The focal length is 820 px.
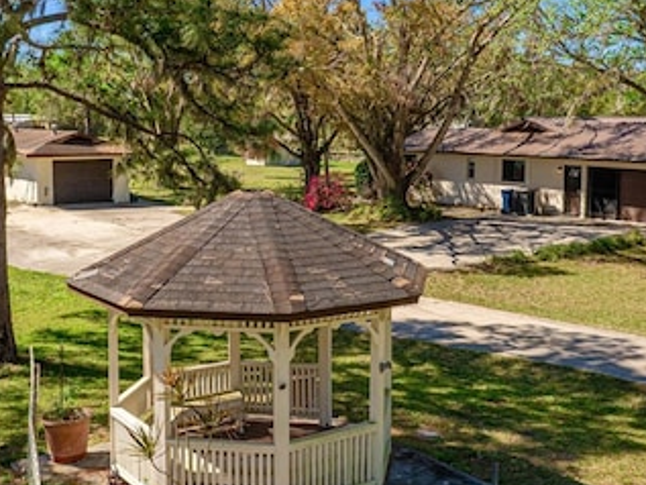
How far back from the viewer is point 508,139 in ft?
119

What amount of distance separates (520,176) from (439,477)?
27124 mm

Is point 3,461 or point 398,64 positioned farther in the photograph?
point 398,64

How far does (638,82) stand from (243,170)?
40875 millimetres

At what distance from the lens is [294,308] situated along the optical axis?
7710 mm

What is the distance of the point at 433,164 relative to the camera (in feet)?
126

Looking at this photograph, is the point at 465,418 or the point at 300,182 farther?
the point at 300,182

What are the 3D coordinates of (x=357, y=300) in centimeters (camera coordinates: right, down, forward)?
(34, 57, 814)

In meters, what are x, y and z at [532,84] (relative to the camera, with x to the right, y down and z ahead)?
(6.69, -5.05, 26.35)

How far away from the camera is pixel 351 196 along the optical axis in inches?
1578

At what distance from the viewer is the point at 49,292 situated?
1984cm

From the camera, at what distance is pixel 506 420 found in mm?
11792

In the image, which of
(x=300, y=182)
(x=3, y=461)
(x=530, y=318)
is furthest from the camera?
(x=300, y=182)

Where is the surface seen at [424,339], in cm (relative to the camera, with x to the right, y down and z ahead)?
(201, 191, 1638)

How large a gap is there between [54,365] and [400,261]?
24.5 feet

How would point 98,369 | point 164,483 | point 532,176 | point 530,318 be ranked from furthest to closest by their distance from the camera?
1. point 532,176
2. point 530,318
3. point 98,369
4. point 164,483

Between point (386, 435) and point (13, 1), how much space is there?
761 centimetres

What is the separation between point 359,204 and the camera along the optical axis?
36.7 m

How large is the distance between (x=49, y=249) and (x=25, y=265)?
8.60 feet

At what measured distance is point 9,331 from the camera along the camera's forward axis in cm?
1376

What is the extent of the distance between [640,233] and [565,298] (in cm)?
1010

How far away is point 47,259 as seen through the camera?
23.9 meters

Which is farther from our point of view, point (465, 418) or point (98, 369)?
point (98, 369)
